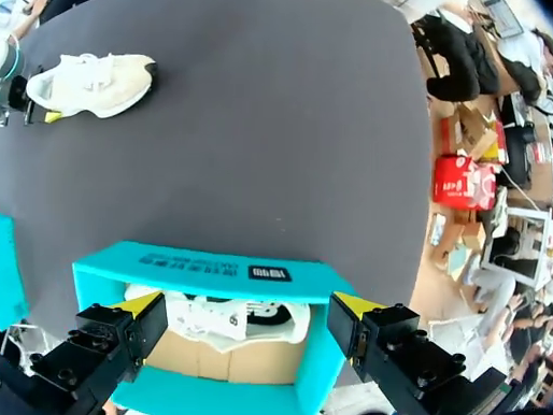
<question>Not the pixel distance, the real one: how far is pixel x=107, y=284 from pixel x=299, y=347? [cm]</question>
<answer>Approx. 37.2 centimeters.</answer>
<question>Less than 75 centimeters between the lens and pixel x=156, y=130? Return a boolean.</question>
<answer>True</answer>
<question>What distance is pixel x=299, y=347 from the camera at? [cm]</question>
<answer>Approx. 38.9 centimeters.</answer>
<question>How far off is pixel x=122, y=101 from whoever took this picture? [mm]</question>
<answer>Approx. 283 millimeters.</answer>
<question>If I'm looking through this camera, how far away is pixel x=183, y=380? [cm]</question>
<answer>Approx. 34.4 centimeters.</answer>
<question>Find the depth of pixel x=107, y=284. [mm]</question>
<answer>Approx. 275 millimeters.</answer>
